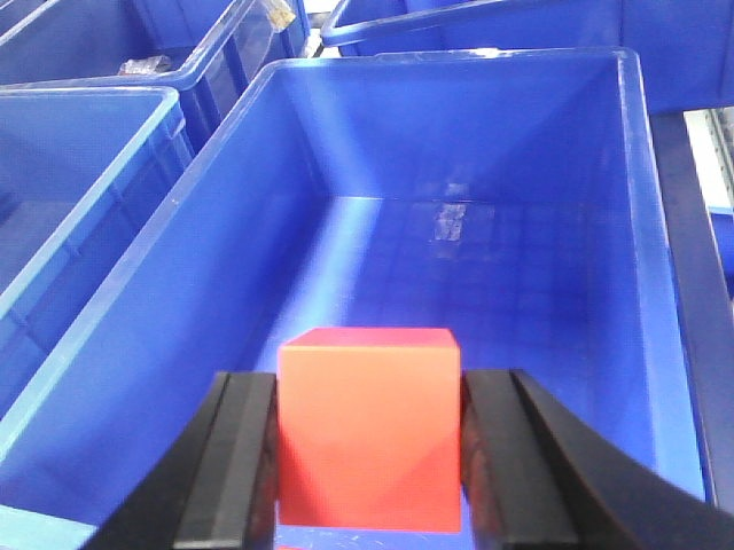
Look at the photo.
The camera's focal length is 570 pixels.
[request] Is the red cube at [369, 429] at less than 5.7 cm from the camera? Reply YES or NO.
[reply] NO.
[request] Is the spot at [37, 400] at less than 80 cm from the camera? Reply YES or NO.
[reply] YES.
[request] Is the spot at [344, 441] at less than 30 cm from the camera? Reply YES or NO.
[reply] YES.
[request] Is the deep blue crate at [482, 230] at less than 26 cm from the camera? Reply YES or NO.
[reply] NO.
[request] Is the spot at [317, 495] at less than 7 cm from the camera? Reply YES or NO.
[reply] NO.
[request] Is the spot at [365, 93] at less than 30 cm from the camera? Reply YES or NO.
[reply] NO.
